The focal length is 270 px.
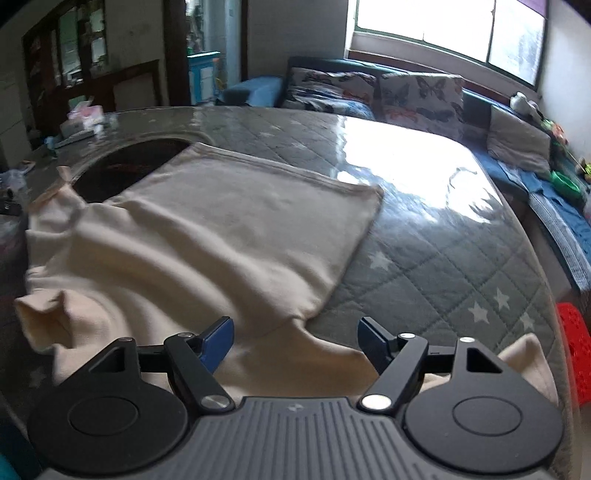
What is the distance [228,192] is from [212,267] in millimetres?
112

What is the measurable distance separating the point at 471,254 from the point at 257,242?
0.220 meters

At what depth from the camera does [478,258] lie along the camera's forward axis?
0.803 ft

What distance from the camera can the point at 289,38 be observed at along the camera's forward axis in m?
1.578

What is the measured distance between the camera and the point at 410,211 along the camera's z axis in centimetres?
29.5

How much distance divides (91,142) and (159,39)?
2.198 meters

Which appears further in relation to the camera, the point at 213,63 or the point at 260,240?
the point at 213,63

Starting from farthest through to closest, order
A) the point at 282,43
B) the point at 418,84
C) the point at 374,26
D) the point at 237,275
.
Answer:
the point at 374,26 > the point at 282,43 > the point at 418,84 > the point at 237,275

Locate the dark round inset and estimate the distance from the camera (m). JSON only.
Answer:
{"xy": [122, 166], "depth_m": 0.363}

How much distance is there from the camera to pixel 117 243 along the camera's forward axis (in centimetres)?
22.3

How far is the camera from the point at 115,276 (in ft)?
0.648

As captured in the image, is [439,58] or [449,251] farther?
[439,58]

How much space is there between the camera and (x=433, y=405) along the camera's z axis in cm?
4.9

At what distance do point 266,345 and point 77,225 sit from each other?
24.6 centimetres

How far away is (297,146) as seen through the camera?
1.320ft

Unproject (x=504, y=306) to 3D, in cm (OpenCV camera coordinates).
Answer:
(19.6, 4.7, 20.1)

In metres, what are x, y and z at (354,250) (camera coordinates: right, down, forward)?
(0.052, -0.006, 0.243)

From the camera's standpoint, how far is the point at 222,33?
2977 millimetres
